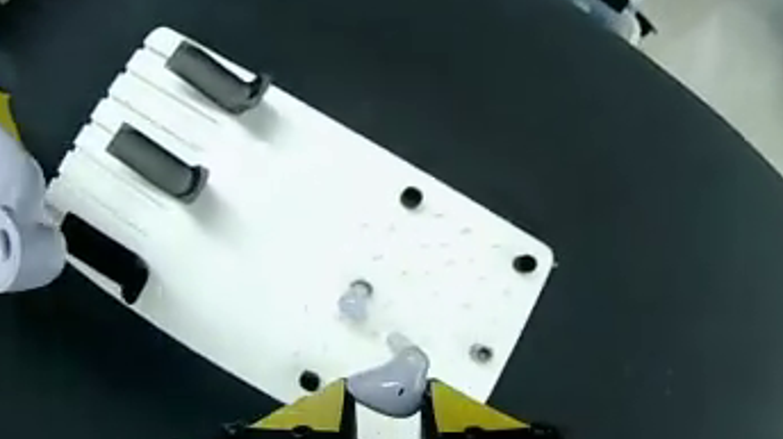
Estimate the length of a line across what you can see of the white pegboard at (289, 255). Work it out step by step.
Real size ≈ 15.7 cm
Edges: (225, 367), (359, 134)
Size in pixels = sqrt((359 - 225)^2 + (367 - 134)^2) = 269 px
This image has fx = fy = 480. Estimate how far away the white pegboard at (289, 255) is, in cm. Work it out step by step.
Depth = focal length * real size / size in pixels = 480 * 15.7 / 269 = 28.0 cm
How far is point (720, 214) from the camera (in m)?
0.336
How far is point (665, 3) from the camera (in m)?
1.389
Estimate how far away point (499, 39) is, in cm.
32.6
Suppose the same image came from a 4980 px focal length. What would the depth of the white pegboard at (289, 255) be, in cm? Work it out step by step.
Depth = focal length * real size / size in pixels = 4980 * 15.7 / 269 = 290.7 cm
